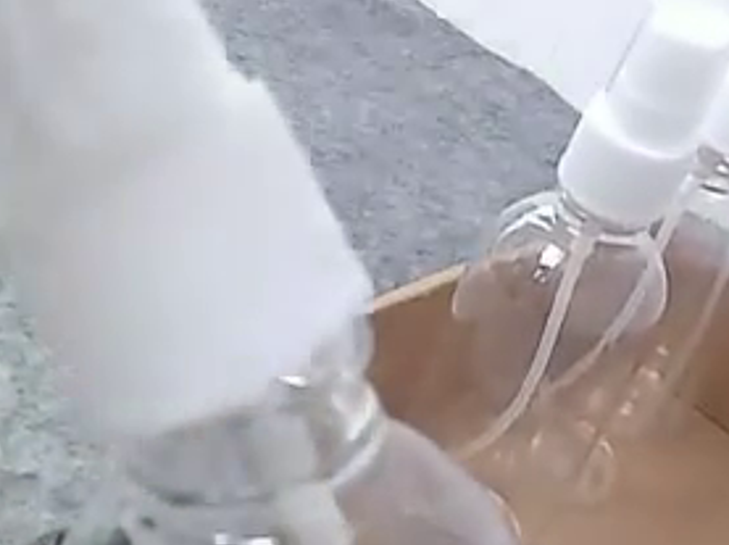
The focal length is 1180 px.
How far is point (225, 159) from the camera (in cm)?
7.4
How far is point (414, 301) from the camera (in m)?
0.32
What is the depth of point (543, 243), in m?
0.25
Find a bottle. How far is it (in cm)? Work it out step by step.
Location: (564, 288)
Edges: (501, 216), (661, 268)
Apparent span = √((661 - 501)² + (268 - 216)²) = 168 px
True span ≈ 3.8 cm
Depth = focal length · true span / apparent span = 1180 · 3.8 / 168 = 26.7 cm
